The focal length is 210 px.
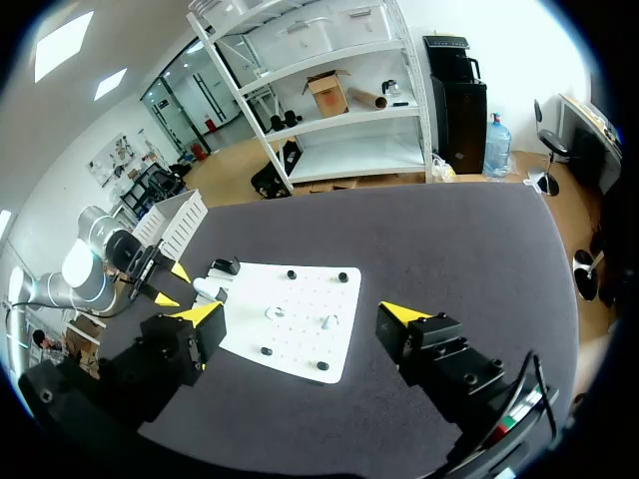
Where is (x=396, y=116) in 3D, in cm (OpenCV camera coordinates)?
(53.0, -69.2, 103.2)

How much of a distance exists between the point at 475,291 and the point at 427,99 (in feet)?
5.37

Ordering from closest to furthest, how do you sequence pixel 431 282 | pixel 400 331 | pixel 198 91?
1. pixel 400 331
2. pixel 431 282
3. pixel 198 91

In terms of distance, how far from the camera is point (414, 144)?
1425 millimetres

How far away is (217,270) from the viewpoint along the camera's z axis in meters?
0.39

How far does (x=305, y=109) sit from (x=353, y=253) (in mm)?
1651

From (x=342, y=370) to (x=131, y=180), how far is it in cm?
460.4

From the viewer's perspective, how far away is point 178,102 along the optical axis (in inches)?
121.58

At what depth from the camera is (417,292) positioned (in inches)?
9.31

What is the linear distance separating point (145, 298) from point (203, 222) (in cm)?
29.0

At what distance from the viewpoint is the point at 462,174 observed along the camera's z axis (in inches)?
48.95

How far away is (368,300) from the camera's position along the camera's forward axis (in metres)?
0.26

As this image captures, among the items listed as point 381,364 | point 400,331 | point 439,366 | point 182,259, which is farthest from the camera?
point 182,259

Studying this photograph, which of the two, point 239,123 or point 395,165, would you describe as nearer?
point 395,165

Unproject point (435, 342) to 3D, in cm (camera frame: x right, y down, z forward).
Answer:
(4.9, 4.2, 6.2)

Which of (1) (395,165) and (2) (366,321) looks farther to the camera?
(1) (395,165)

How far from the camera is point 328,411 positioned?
17.9 cm

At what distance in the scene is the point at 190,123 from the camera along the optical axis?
11.303 feet

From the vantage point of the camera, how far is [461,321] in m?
0.19

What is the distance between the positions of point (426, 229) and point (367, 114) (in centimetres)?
107.8

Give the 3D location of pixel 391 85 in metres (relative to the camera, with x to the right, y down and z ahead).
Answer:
(0.566, -0.989, 1.074)

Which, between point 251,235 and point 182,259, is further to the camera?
point 182,259

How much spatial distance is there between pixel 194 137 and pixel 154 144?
937 mm
